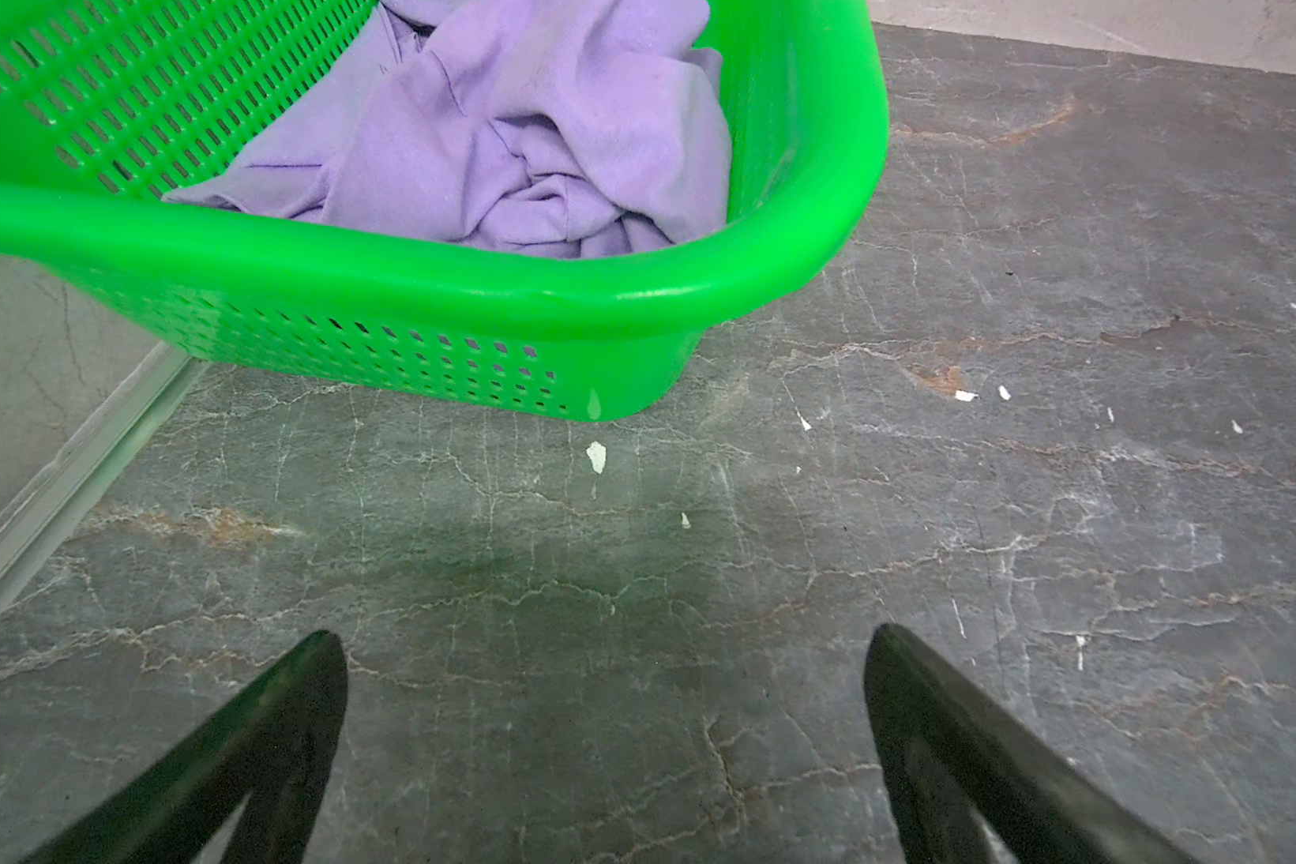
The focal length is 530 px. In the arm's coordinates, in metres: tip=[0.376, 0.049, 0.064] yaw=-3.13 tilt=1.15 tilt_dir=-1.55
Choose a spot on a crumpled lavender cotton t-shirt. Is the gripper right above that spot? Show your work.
Crumpled lavender cotton t-shirt: pixel (505, 122)
Spot straight below the gripper: (606, 720)
Gap right in the image ≈ -0.034 m
Gap up in the image ≈ 0.167 m
Image right, in the arm's axes = (cos(yaw), sin(yaw)) = (cos(-3.13), sin(-3.13)) = (-1.000, -0.012)
Image up, in the arm's axes = (-sin(yaw), cos(yaw)) = (0.012, -1.000)
Move = gap right × image right + gap up × image up = -0.034 × (-1.000, -0.012) + 0.167 × (0.012, -1.000) = (0.036, -0.167) m
New position = tip + move = (0.376, 0.049) + (0.036, -0.167) = (0.412, -0.118) m
Length of the move = √(0.036² + (-0.167)²) = 0.171 m
Lined up (within 0.02 m)? 0.171 ≥ 0.02, so no
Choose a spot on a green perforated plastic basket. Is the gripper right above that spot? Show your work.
Green perforated plastic basket: pixel (375, 268)
Spot straight below the gripper: (606, 720)
Gap right in the image ≈ -0.035 m
Gap up in the image ≈ 0.047 m
Image right, in the arm's axes = (cos(yaw), sin(yaw)) = (cos(-3.13), sin(-3.13)) = (-1.000, -0.012)
Image up, in the arm's axes = (-sin(yaw), cos(yaw)) = (0.012, -1.000)
Move = gap right × image right + gap up × image up = -0.035 × (-1.000, -0.012) + 0.047 × (0.012, -1.000) = (0.036, -0.047) m
New position = tip + move = (0.376, 0.049) + (0.036, -0.047) = (0.412, 0.002) m
Length of the move = √(0.036² + (-0.047)²) = 0.059 m
Lined up (within 0.02 m)? 0.059 ≥ 0.02, so no
